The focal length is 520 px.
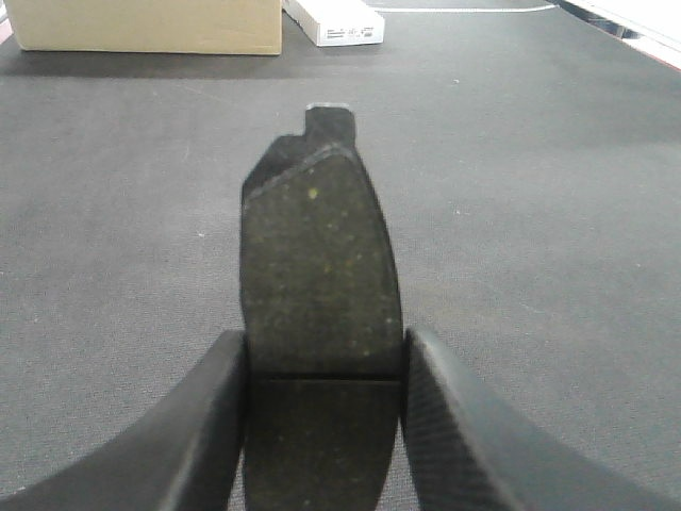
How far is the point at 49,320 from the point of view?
0.429m

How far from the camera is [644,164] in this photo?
2.298ft

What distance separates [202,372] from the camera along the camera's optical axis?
9.7cm

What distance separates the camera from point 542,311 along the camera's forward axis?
0.465 metres

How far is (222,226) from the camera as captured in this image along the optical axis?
54.5 centimetres

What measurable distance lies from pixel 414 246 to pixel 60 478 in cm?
48.4

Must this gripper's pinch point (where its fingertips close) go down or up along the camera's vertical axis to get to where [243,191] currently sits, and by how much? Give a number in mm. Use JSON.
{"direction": "up", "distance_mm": 39}

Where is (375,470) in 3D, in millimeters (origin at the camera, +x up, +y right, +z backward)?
(-55, 11, -122)

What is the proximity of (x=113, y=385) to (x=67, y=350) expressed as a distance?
54mm

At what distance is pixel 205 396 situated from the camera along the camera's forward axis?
86mm

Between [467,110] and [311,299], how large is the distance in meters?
0.773

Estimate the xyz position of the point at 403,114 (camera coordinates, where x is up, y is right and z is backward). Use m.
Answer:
(0.178, 0.115, -0.798)

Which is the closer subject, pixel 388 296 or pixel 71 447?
pixel 388 296

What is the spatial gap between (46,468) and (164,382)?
8.8 cm

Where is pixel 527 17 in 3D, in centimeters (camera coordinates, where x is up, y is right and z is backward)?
(52.6, 48.9, -130.1)

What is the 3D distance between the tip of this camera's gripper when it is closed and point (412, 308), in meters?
0.349

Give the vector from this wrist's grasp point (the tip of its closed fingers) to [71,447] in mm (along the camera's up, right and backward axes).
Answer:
(-109, -165, -221)

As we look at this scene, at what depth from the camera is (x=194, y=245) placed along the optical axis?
51.7 cm

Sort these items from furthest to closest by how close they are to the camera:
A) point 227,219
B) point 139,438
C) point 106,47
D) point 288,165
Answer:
point 106,47, point 227,219, point 288,165, point 139,438

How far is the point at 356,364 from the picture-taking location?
0.117 m

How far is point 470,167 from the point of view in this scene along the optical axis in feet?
2.207

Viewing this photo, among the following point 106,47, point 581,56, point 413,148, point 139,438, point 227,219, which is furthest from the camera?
point 581,56

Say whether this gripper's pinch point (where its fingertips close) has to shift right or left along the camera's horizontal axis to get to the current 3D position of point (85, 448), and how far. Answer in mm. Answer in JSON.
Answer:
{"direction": "left", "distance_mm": 156}

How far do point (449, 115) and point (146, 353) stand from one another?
0.580m

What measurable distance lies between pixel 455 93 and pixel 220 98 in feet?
1.263

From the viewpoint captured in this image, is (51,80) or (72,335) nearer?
(72,335)

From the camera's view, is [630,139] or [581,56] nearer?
[630,139]
